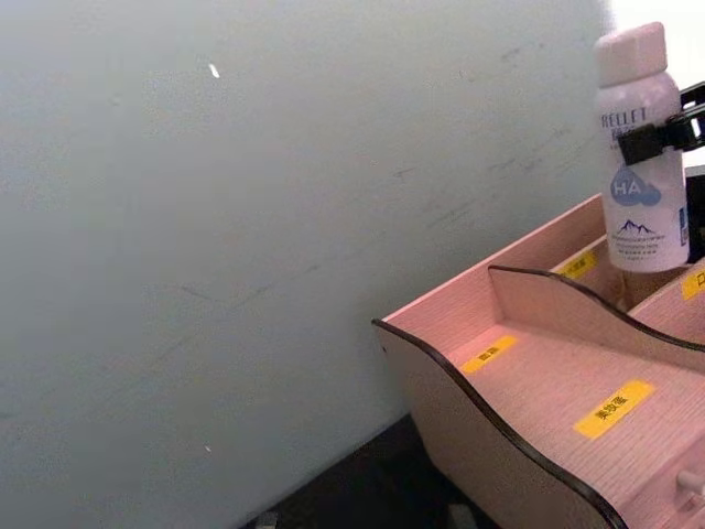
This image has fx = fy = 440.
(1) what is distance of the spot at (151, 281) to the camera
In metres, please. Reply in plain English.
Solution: Estimated at 0.349m.
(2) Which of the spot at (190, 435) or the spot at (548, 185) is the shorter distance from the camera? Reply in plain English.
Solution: Pretty sure it's the spot at (190, 435).
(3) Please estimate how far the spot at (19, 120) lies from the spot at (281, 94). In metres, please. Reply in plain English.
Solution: The distance is about 0.184m.
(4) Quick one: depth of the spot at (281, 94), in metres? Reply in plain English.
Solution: Depth: 0.348m.
